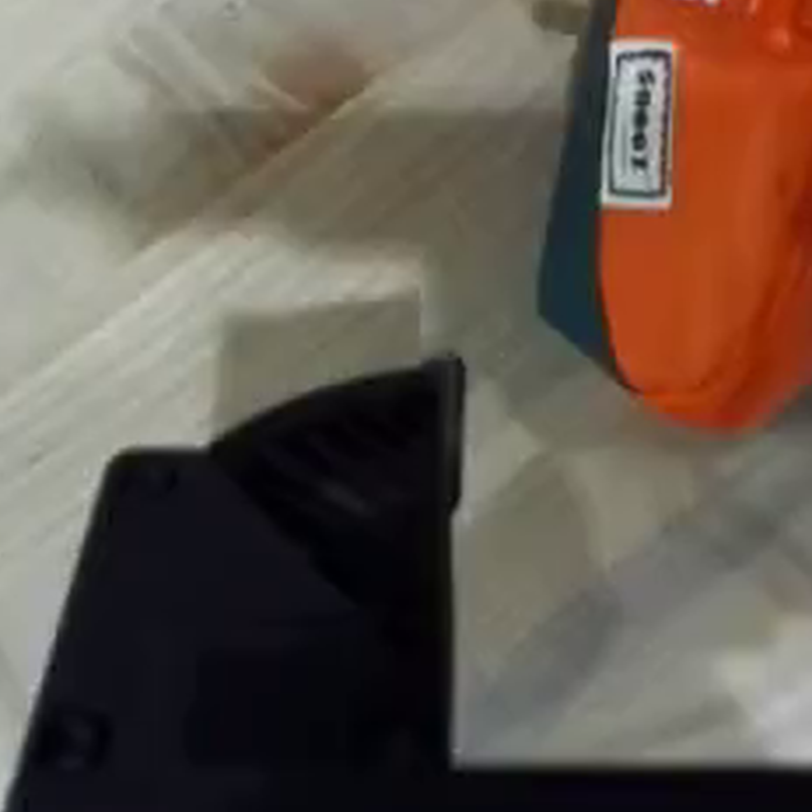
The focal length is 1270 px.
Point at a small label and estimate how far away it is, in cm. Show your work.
Location: (642, 57)
Endpoints: (636, 208), (643, 44)
Span in the image = √((643 − 636)² + (208 − 44)²) = 164 px
Real span ≈ 3.6 cm
Depth = focal length × real span / span in the image = 1270 × 3.6 / 164 = 27.9 cm
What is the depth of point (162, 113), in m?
0.322
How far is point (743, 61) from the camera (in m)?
0.259
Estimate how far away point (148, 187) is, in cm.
32.1
